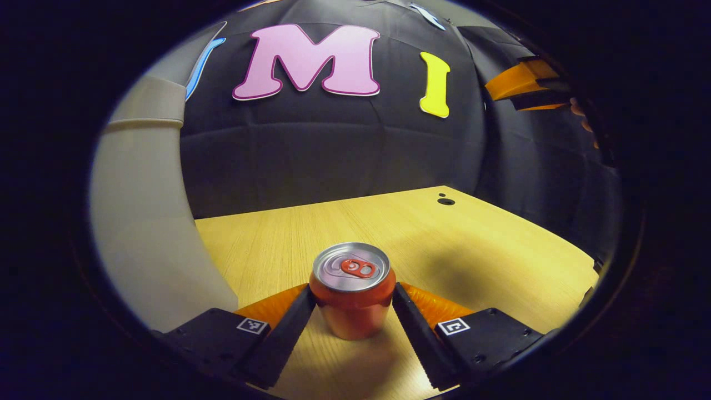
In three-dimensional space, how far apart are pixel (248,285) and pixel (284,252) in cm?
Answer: 10.1 centimetres
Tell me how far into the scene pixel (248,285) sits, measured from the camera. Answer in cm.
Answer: 20.4 centimetres
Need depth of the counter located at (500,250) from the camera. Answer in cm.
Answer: 26.9 centimetres
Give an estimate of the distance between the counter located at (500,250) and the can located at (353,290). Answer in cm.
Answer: 35.4 centimetres
